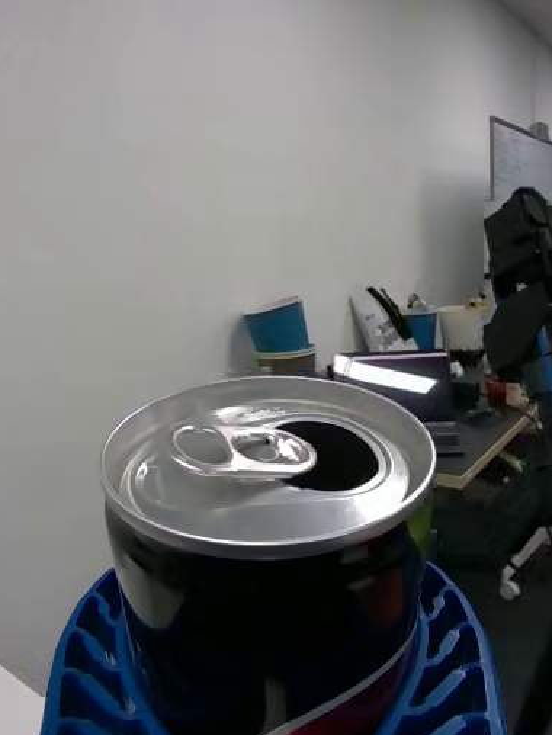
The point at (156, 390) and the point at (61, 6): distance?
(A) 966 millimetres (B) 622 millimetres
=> A
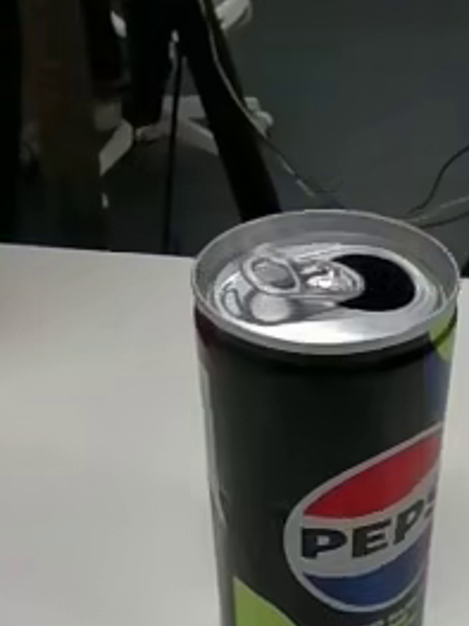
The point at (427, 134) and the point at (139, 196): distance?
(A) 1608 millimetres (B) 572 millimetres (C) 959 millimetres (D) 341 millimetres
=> C
